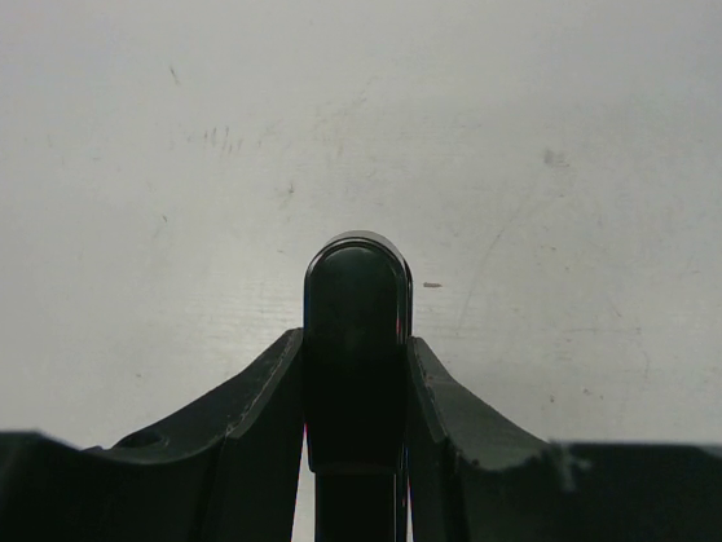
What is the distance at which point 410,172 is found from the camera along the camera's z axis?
375 millimetres

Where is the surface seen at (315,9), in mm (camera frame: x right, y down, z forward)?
(-36, -204, 402)

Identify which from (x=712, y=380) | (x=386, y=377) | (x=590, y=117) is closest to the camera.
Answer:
(x=386, y=377)

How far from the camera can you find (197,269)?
14.66 inches

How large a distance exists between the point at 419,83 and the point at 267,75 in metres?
0.12

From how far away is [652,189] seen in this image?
1.186ft

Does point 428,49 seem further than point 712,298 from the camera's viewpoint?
Yes

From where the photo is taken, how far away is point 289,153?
1.257ft

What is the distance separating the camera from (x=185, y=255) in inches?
14.75

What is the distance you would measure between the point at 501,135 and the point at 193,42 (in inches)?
9.81

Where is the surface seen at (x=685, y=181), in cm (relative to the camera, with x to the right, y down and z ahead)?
(23.4, -6.5, 36.1)

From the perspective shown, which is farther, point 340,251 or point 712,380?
point 712,380

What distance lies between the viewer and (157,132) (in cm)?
39.3

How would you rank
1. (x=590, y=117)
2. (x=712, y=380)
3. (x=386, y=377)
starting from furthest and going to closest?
(x=590, y=117) > (x=712, y=380) > (x=386, y=377)

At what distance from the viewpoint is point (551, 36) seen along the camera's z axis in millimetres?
387

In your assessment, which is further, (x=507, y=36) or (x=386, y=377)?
(x=507, y=36)

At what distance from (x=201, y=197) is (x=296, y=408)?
0.32 m

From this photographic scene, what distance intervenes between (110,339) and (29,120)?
0.19 metres

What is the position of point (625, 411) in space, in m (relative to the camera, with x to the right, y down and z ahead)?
(0.180, 0.096, 0.336)

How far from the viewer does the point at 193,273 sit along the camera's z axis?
0.37m

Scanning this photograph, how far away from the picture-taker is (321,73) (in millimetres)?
393

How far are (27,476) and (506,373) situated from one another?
1.119 feet

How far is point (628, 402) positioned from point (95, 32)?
487 mm
